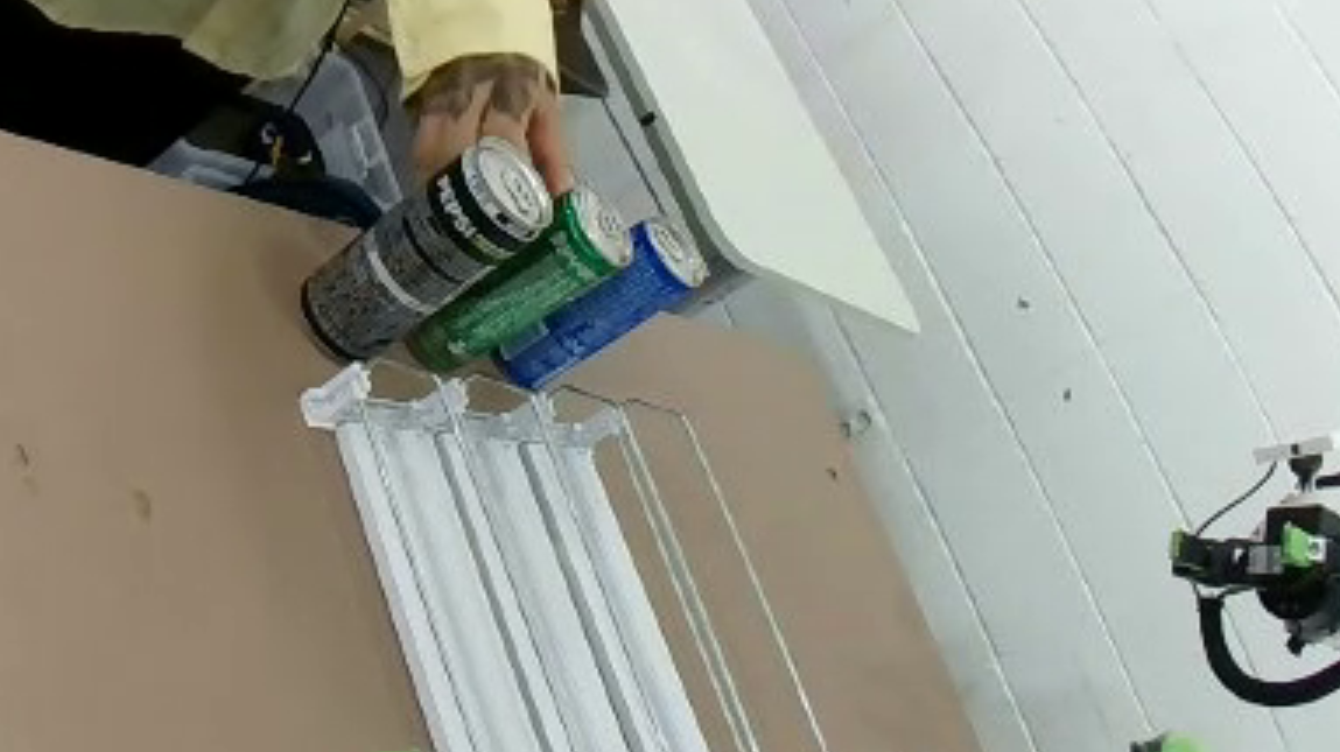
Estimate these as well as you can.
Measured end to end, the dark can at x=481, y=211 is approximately 14.3 cm.
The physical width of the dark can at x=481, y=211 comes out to 5.2 cm.
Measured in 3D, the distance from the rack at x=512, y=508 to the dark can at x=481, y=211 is 18.7 cm.
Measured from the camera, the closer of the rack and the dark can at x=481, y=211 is the dark can.
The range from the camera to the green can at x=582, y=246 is 67.2 cm.
